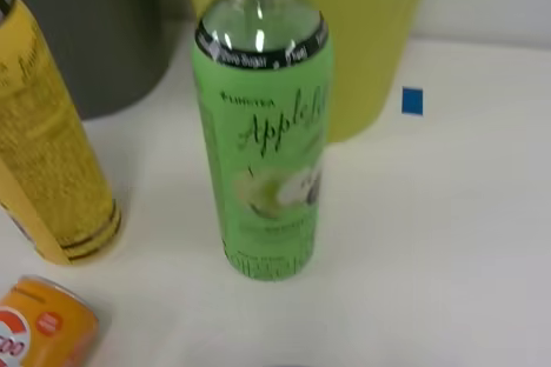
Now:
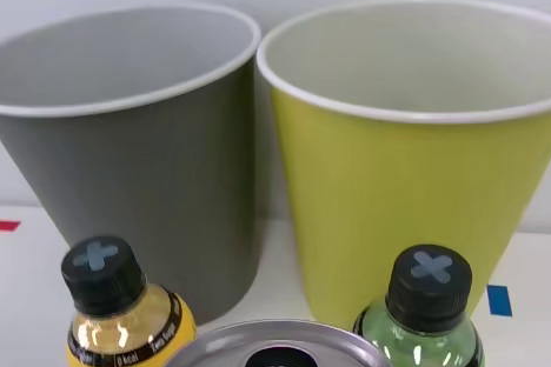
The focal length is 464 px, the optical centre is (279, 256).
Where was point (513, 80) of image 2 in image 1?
out of view
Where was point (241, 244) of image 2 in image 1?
[135, 20]
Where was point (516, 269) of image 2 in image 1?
[434, 74]
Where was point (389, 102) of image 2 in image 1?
out of view
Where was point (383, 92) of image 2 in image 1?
out of view
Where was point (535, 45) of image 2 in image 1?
out of view
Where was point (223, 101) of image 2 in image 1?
out of view
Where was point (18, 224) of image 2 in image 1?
out of view
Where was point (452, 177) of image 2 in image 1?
out of view
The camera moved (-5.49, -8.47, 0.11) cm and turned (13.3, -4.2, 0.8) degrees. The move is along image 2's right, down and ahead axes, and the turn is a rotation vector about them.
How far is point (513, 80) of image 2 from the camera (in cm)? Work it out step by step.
In image 1: out of view, so can't triangulate
Depth by eye ≈ 33.2 cm
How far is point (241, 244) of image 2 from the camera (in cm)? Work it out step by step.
In image 1: (135, 20)
Lens distortion: small
With the camera's turn undone = (135, 20) rotated by (-13.3, 4.2, -0.8) degrees = (179, 148)
Parallax in y = 148 - 244 = -96 px
Pixels from centre = 148 - 256 = -108 px
Depth = (focal length * move down - pixels from centre * move ahead) / parallax = (464 * (-8.47) - (-108) * 0.11) / (-96) = (-3930.08 - (-11.88)) / (-96) = -3918.2 / (-96) = 40.8 cm
